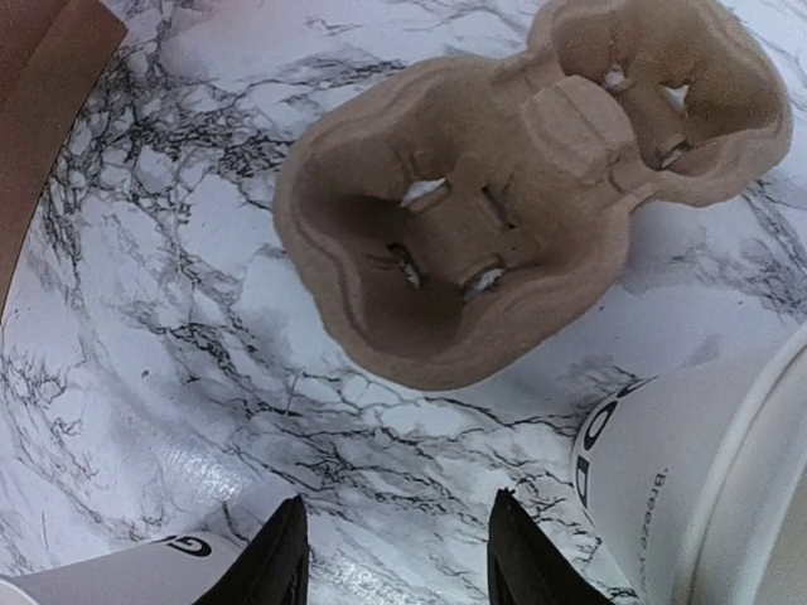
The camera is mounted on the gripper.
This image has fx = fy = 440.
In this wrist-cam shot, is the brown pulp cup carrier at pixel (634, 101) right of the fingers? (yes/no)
Yes

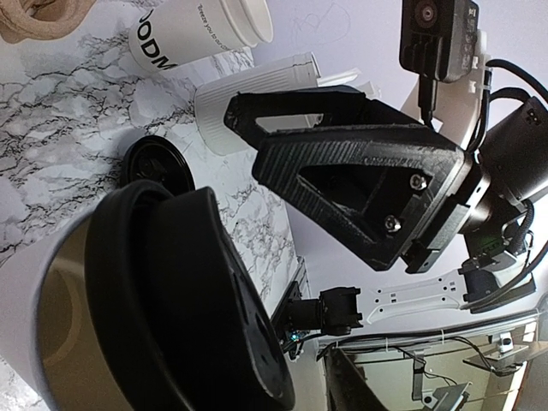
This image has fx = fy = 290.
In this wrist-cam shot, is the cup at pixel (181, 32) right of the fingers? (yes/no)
No

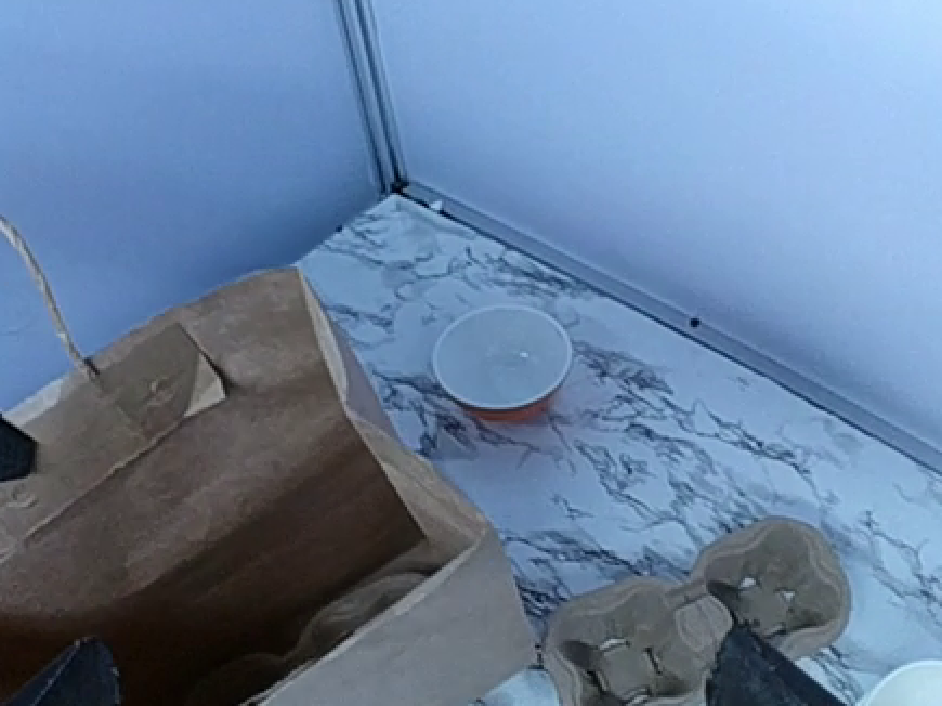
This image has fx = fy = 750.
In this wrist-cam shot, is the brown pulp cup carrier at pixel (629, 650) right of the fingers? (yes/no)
Yes

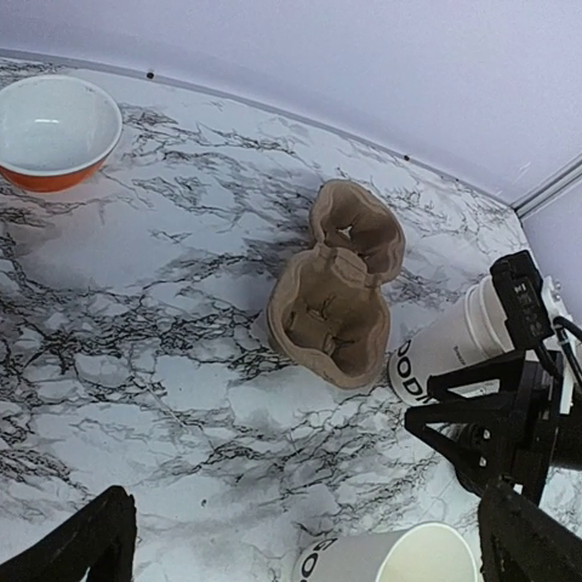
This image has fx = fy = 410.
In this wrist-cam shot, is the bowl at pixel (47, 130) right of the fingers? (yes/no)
No

